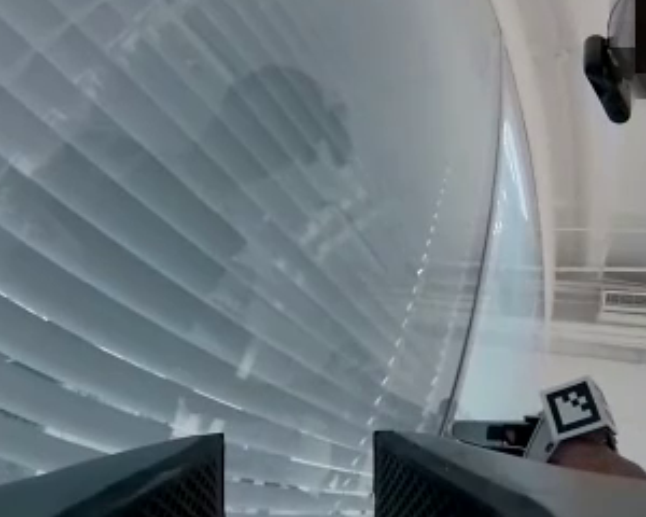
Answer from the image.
Between point (339, 373) and point (487, 52), which is further from where the shot was taken? -> point (487, 52)
For point (528, 70) and the blinds at (44, 162), how much farther from the camera is the first (cm)? Digits only. -> 162.8
What's the z-distance of point (352, 147) from the camera (cm)? Digits only. -> 27.8
Which one is farther, camera-wise: point (78, 61) or point (364, 1)? -> point (364, 1)
